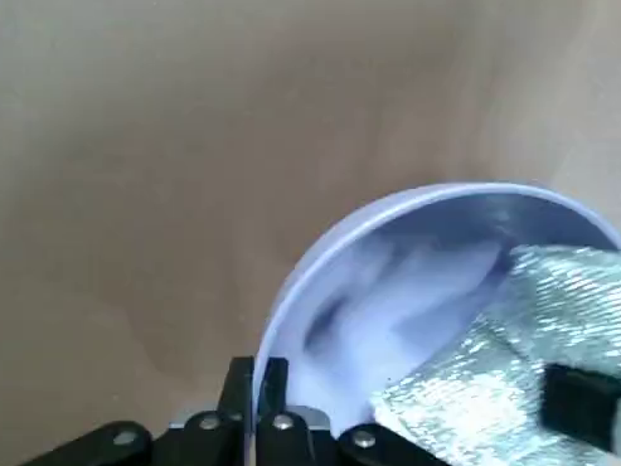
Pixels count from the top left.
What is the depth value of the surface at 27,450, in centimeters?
19.5
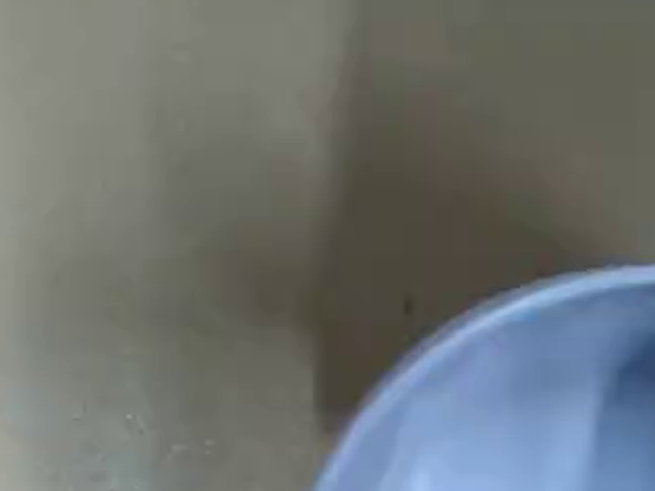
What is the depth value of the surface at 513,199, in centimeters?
18.7
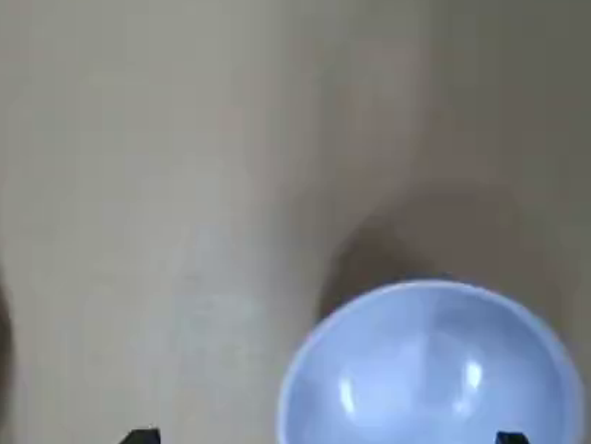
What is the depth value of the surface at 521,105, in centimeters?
26.5
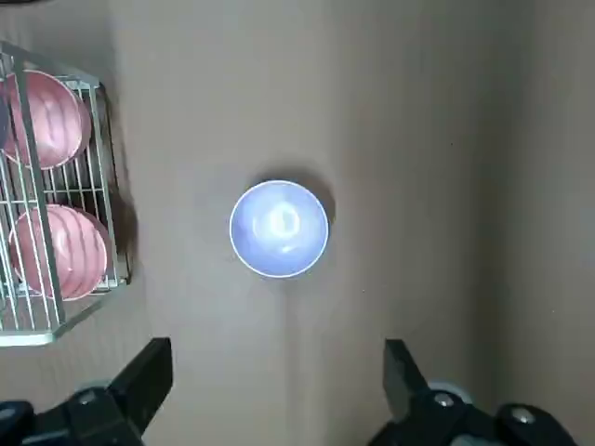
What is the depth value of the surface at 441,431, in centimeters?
8.1
